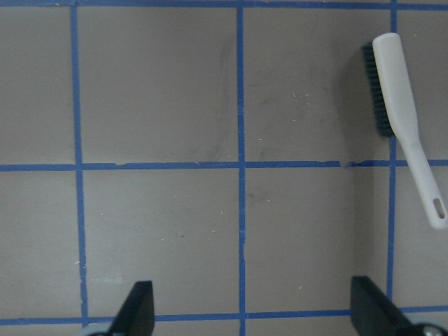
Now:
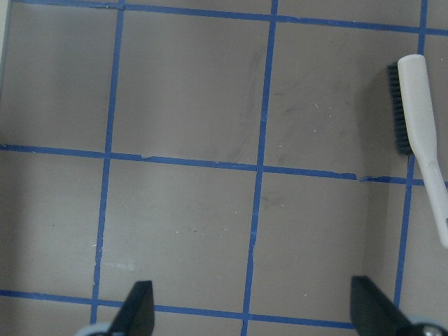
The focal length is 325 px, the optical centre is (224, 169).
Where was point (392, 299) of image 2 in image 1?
[385, 281]
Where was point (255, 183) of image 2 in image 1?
[239, 180]
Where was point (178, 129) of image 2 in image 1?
[152, 132]
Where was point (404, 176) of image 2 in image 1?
[387, 158]
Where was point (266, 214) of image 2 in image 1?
[252, 211]
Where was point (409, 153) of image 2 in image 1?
[391, 135]
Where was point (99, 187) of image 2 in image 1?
[74, 201]
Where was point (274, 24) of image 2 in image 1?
[240, 10]
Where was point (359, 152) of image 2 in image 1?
[341, 138]
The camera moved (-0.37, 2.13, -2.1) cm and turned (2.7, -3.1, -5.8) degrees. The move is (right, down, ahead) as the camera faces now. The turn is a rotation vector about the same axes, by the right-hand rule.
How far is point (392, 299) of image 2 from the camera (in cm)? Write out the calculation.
Same point in image 1: (385, 281)
Lens distortion: small
With the camera's turn undone = (385, 281) rotated by (-2.7, 3.1, 5.8) degrees = (397, 319)
Parallax in y = 319 - 299 = 20 px
Pixels from centre = 319 - 169 = 150 px
Depth = (focal length * move down - pixels from centre * move ahead) / parallax = (325 * 2.13 - 150 * (-2.1)) / 20 = (692.25 - (-315)) / 20 = 1007.25 / 20 = 50.4 cm
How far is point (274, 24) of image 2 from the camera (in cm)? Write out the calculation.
Same point in image 1: (240, 10)
Lens distortion: small
With the camera's turn undone = (240, 10) rotated by (-2.7, 3.1, 5.8) degrees = (272, 31)
Parallax in y = 31 - 24 = 7 px, too small to triangulate
Depth by eye ~ 50.7 cm
